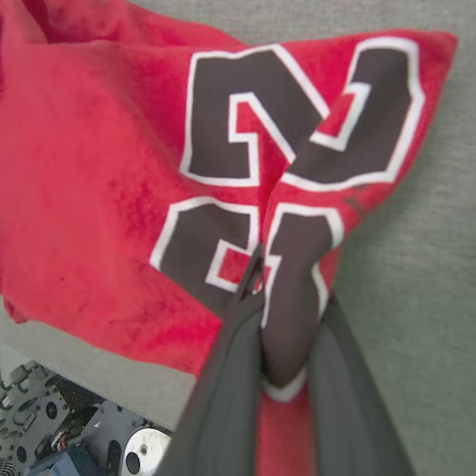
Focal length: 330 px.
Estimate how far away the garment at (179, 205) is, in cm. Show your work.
Physical size ≈ 14.3 cm
Edges: (163, 365), (198, 24)
Size in pixels = √((198 - 163)² + (365 - 24)²) = 343 px
Depth = focal length · physical size / size in pixels = 330 · 14.3 / 343 = 13.8 cm
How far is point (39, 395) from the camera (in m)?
0.36
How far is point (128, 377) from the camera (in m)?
0.17
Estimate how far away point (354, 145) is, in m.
0.09
